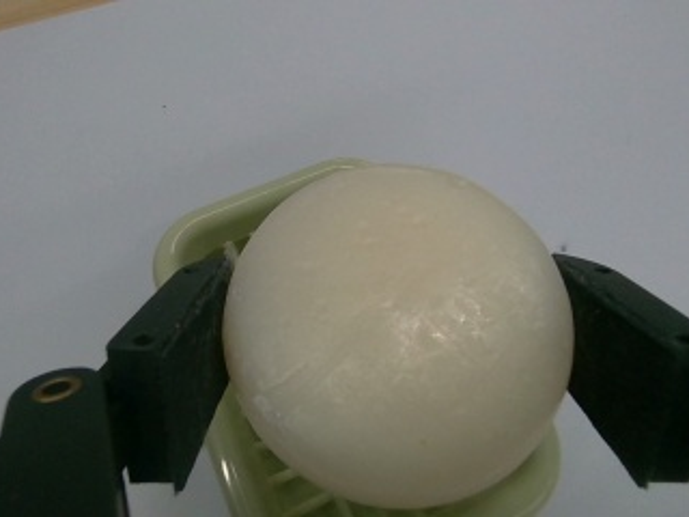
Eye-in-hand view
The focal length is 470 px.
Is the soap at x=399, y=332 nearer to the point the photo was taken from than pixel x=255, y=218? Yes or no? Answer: Yes.
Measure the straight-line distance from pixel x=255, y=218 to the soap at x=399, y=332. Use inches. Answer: ~3.9 in
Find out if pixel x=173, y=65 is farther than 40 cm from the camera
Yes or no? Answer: No.
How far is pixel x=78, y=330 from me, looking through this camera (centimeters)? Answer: Looks like 16.9 cm.
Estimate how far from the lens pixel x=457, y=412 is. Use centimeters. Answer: 7.1 cm.
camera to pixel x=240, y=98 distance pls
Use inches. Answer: About 8.8 in.
